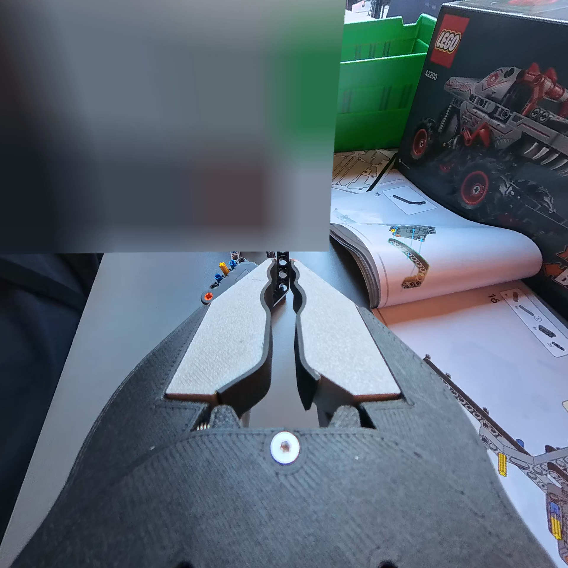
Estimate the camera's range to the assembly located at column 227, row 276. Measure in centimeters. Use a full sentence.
From where the picture was taken, the assembly located at column 227, row 276 is about 18.6 cm away.
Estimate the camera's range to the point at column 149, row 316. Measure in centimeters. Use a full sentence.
From where the picture was taken, the point at column 149, row 316 is about 21.1 cm away.
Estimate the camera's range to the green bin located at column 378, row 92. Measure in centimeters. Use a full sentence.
From where the picture was taken, the green bin located at column 378, row 92 is about 28.1 cm away.
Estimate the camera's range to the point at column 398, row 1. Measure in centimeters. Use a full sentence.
From where the picture was taken, the point at column 398, row 1 is about 121.9 cm away.
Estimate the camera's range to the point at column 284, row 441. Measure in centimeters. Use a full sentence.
From where the picture was taken, the point at column 284, row 441 is about 5.2 cm away.
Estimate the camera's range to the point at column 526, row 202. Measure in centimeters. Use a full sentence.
From where the picture was taken, the point at column 526, row 202 is about 18.0 cm away.
